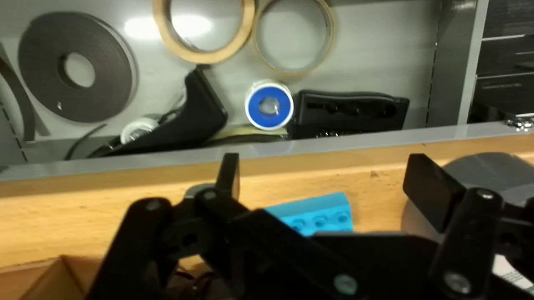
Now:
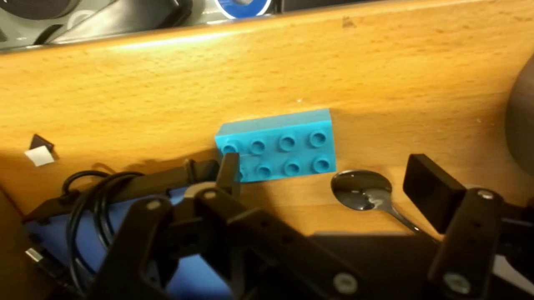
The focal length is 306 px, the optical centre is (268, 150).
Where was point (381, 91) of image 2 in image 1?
[393, 212]
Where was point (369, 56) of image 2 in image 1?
[386, 192]
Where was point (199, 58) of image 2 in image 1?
[270, 193]
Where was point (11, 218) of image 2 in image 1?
out of view
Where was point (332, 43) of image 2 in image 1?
[362, 185]
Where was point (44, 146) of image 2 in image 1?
hidden
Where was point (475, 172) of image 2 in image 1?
hidden
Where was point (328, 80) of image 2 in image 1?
[358, 206]
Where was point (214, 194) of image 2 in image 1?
on the gripper
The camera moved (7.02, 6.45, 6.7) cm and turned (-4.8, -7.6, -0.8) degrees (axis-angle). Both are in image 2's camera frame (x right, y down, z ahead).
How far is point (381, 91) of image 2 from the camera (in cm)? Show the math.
In image 1: (393, 212)
Lens distortion: small
Without the rotation = (393, 212) rotated by (4.8, 7.6, 0.8) degrees = (440, 191)
Disparity in y = 191 - 91 = 100 px
Pixels from centre = 191 - 150 = 41 px
Depth = (focal length × move down - pixels from centre × move ahead) / disparity = (306 × 6.45 - 41 × 6.7) / 100 = (1973.7 - 274.7) / 100 = 1699 / 100 = 17.0 cm
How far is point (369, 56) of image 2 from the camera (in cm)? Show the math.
In image 1: (386, 192)
Lens distortion: small
Without the rotation = (386, 192) rotated by (4.8, 7.6, 0.8) degrees = (434, 170)
Disparity in y = 170 - 56 = 114 px
Pixels from centre = 170 - 150 = 20 px
Depth = (focal length × move down - pixels from centre × move ahead) / disparity = (306 × 6.45 - 20 × 6.7) / 114 = (1973.7 - 134) / 114 = 1839.7 / 114 = 16.1 cm
